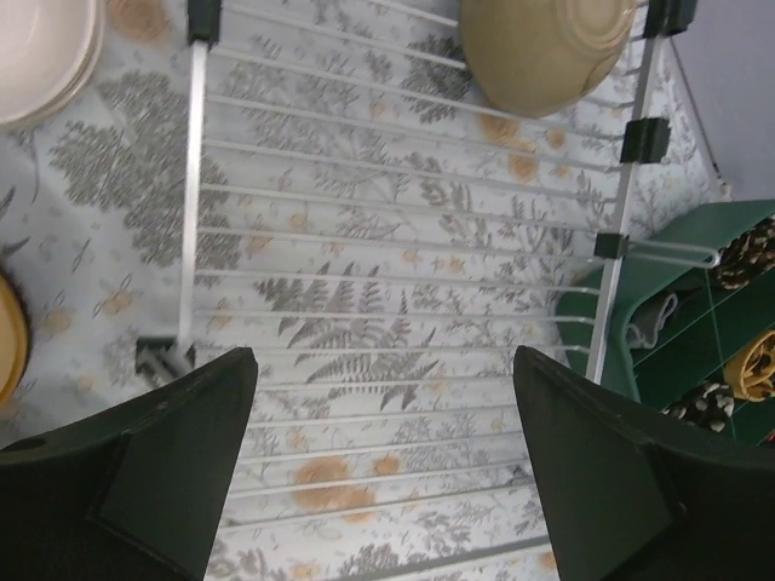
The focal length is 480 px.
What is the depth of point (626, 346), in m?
0.350
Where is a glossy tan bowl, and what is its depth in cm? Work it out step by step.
Location: (537, 53)
Edges: (466, 58), (618, 58)
Size in pixels = 618 - 466 = 152 px
Real size ≈ 9.0 cm
Depth = focal length × real size / size in pixels = 480 × 9.0 / 152 = 28.4 cm
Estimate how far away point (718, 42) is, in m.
0.419
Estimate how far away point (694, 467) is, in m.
0.060
